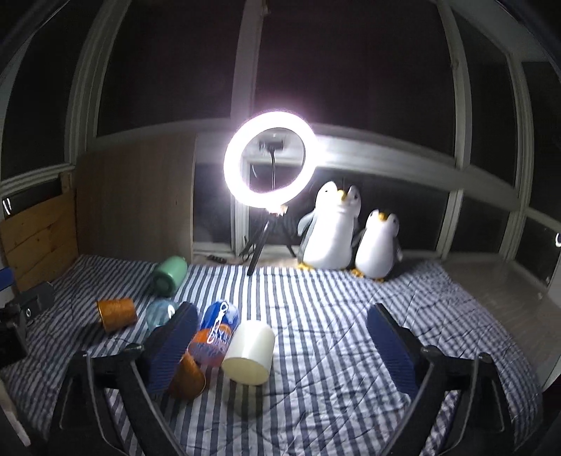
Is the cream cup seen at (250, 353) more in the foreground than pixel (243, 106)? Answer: Yes
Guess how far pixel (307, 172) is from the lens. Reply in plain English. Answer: About 24.1 inches.
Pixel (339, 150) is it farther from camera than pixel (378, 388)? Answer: Yes
